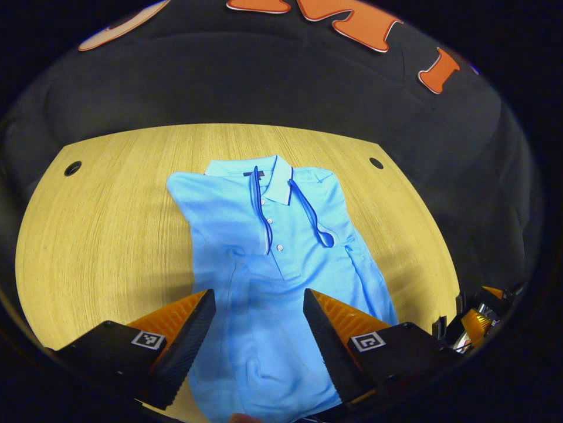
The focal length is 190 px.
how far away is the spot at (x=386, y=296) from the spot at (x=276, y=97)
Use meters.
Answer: Roughly 0.534 m in a straight line.
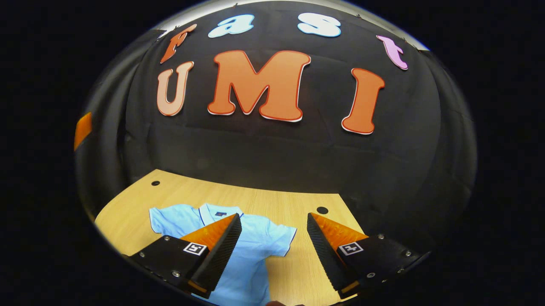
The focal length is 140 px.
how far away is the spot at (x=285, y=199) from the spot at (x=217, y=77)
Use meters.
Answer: Roughly 0.614 m in a straight line.
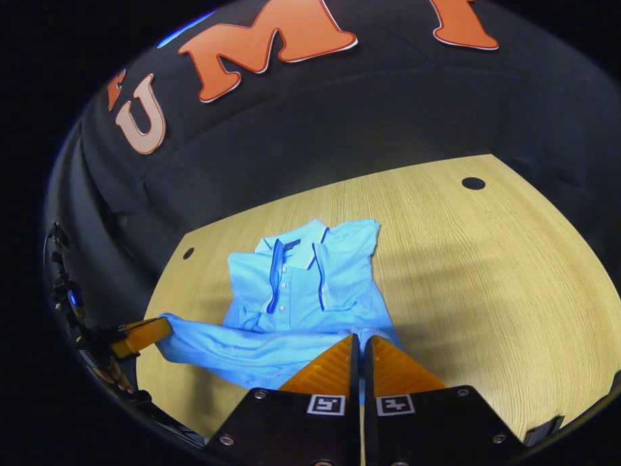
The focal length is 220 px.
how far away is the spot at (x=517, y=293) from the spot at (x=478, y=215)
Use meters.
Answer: Roughly 0.175 m in a straight line.
